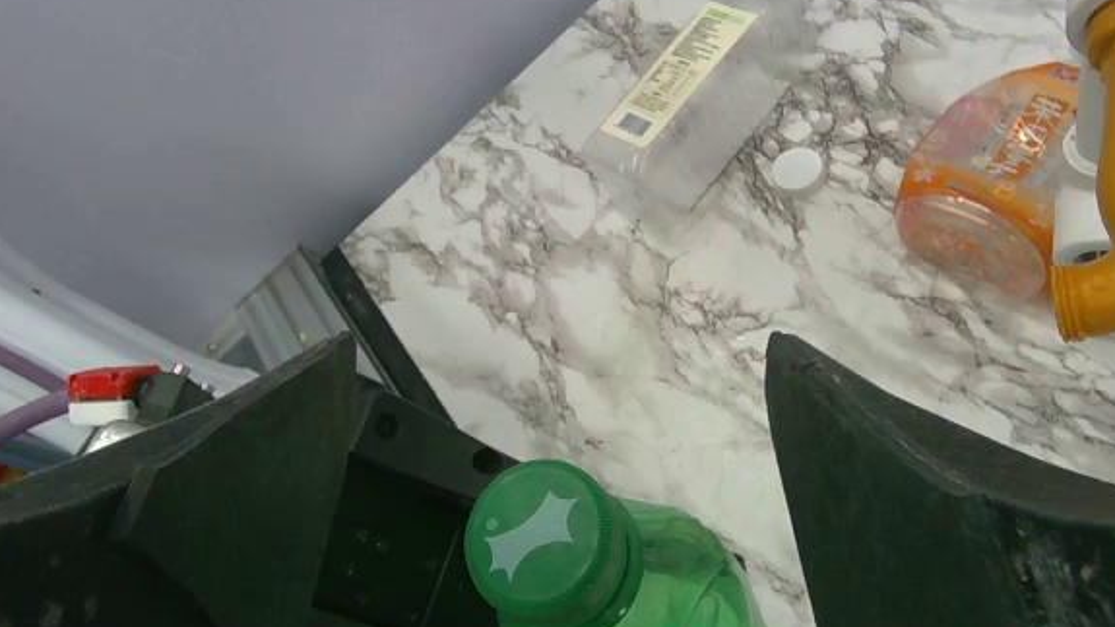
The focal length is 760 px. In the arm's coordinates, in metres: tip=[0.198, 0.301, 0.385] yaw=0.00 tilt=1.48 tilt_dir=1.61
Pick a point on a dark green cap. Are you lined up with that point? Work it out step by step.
Dark green cap: pixel (547, 548)
Where the gripper would land if lowered vertically: (843, 625)
Gap right in the picture ≈ -0.004 m
Gap up in the picture ≈ -0.035 m (as if seen from straight overhead; perspective puts the point's pixel above the landing spot)
Picture right, in the arm's axes = (cos(yaw), sin(yaw)) = (cos(0.00), sin(0.00)) = (1.000, 0.000)
Picture up, in the arm's axes = (-sin(yaw), cos(yaw)) = (0.000, 1.000)
Move = gap right × picture right + gap up × picture up = -0.004 × (1.000, 0.000) + (-0.035) × (0.000, 1.000) = (-0.004, -0.035) m
Target = tip + move = (0.198, 0.301) + (-0.004, -0.035) = (0.194, 0.266) m
Distance to move = √((-0.004)² + (-0.035)²) = 0.035 m
Lined up (within 0.02 m)? 0.035 ≥ 0.02, so no
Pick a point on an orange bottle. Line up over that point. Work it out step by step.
Orange bottle: pixel (989, 173)
Where the gripper would land if lowered vertically: (843, 625)
Gap right in the picture ≈ 0.144 m
Gap up in the picture ≈ 0.236 m
Picture right, in the arm's axes = (cos(yaw), sin(yaw)) = (cos(0.00), sin(0.00)) = (1.000, 0.000)
Picture up, in the arm's axes = (-sin(yaw), cos(yaw)) = (0.000, 1.000)
Move = gap right × picture right + gap up × picture up = 0.144 × (1.000, 0.000) + 0.236 × (0.000, 1.000) = (0.144, 0.236) m
Target = tip + move = (0.198, 0.301) + (0.144, 0.236) = (0.342, 0.537) m
Distance to move = √(0.144² + 0.236²) = 0.276 m
Lined up before moving (within 0.02 m)? 0.276 ≥ 0.02, so no
